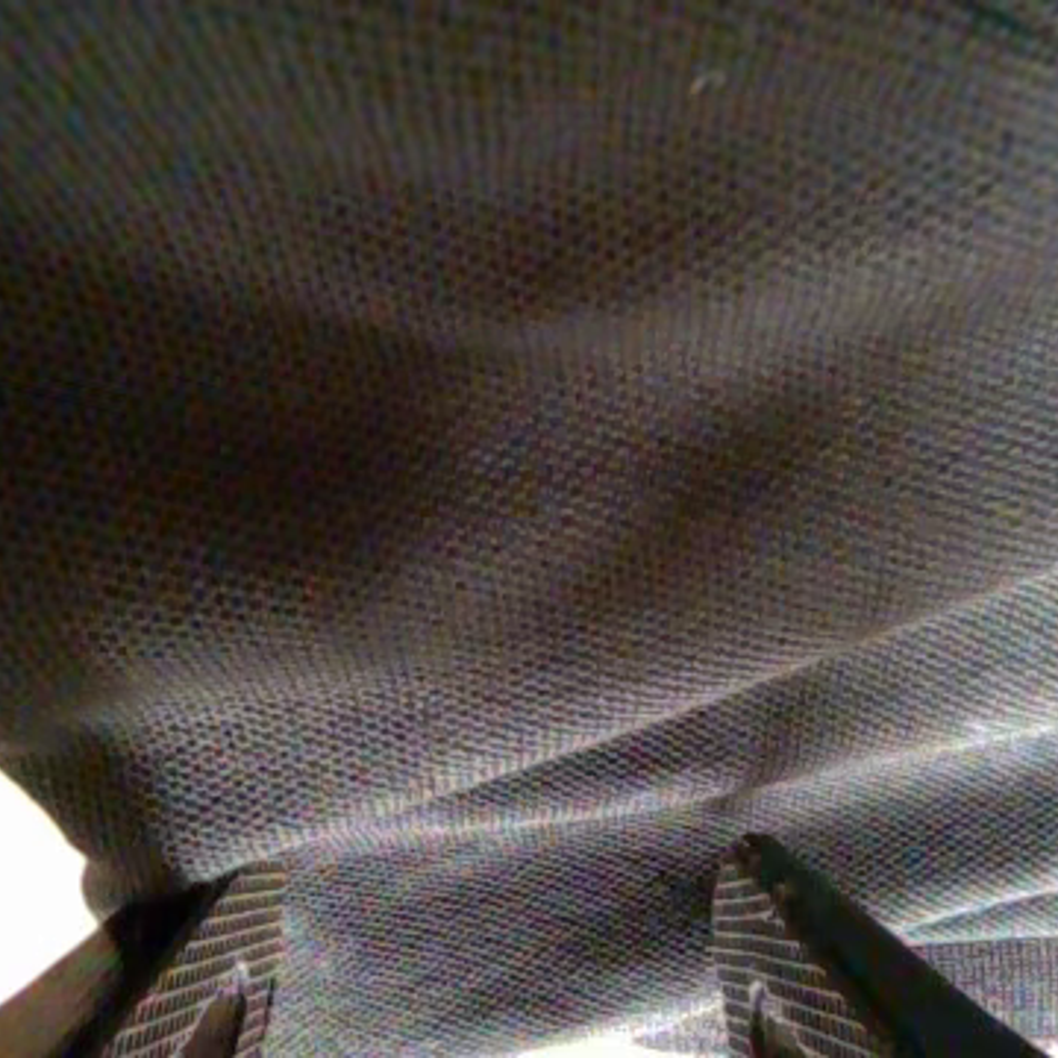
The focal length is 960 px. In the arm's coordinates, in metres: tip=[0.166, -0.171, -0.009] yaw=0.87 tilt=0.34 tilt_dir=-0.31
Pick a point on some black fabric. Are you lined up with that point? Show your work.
Black fabric: at (545, 442)
Where the gripper would land: (497, 868)
Error right in the image ~ 0.003 m
Error up in the image ~ 0.052 m
Image right, in the arm's axes = (cos(yaw), sin(yaw)) = (cos(0.87), sin(0.87)) = (0.645, 0.764)
Image up, in the arm's axes = (-sin(yaw), cos(yaw)) = (-0.764, 0.645)
Move = error right * image right + error up * image up = 0.003 * (0.645, 0.764) + 0.052 * (-0.764, 0.645) = (-0.038, 0.036) m
Target = tip + move = (0.166, -0.171) + (-0.038, 0.036) = (0.128, -0.135) m
Distance to move = sqrt((-0.038)**2 + 0.036**2) = 0.052 m
Lined up (within 0.02 m)? 0.052 >= 0.02, so no
